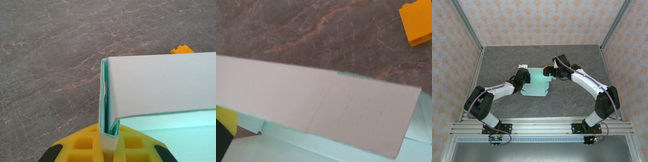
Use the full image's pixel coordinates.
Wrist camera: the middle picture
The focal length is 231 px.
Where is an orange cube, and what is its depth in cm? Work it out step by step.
Pixel: (420, 20)
Opposite edges: (413, 1), (427, 41)
Span in pixels = √((427 − 413)² + (41 − 1)²) = 42 px
Actual span ≈ 4.2 cm
Depth = focal length × actual span ÷ span in pixels = 231 × 4.2 ÷ 42 = 23.1 cm
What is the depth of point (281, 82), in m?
0.135
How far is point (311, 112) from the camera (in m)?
0.116
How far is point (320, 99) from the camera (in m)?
0.118
